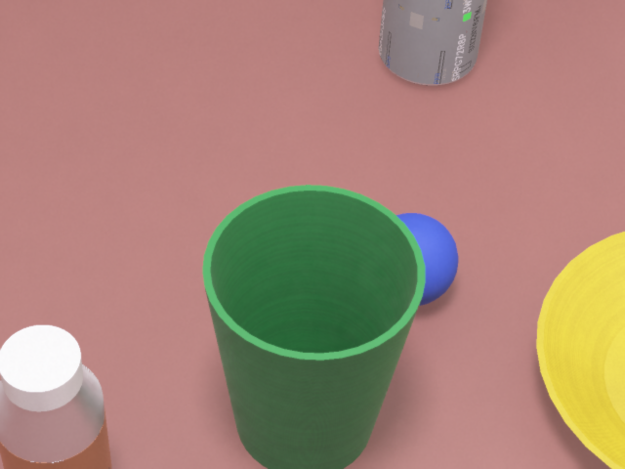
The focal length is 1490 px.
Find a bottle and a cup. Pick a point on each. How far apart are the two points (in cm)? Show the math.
Bottle: pixel (50, 405), depth ≈ 54.6 cm
Cup: pixel (311, 301), depth ≈ 63.5 cm
Difference across the image ≈ 10.2 cm
Depth difference = 63.5 - 54.6 = 8.9 cm
Distance = √(difference across the image² + depth difference²) = √(10.2² + 8.9²) = 13.5 cm
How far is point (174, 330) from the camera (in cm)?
67.5
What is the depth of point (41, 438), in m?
0.554
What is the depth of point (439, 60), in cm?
76.4
